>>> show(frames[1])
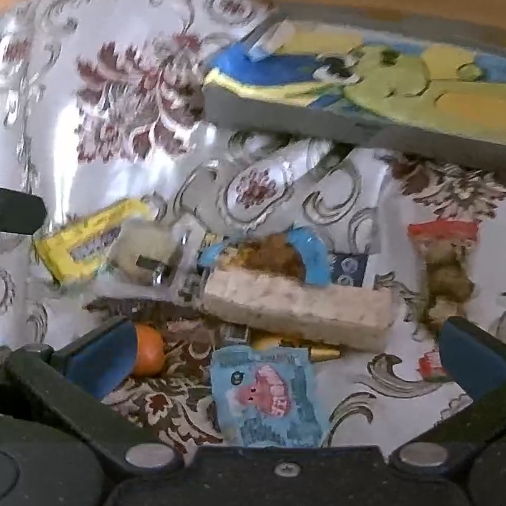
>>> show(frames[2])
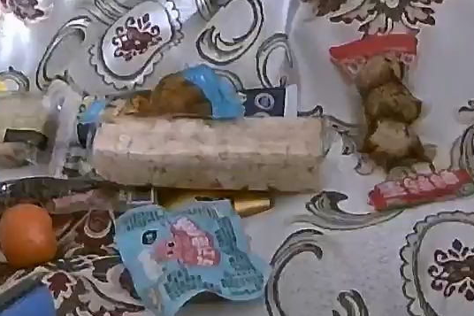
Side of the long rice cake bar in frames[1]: right.
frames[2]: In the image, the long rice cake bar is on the left.
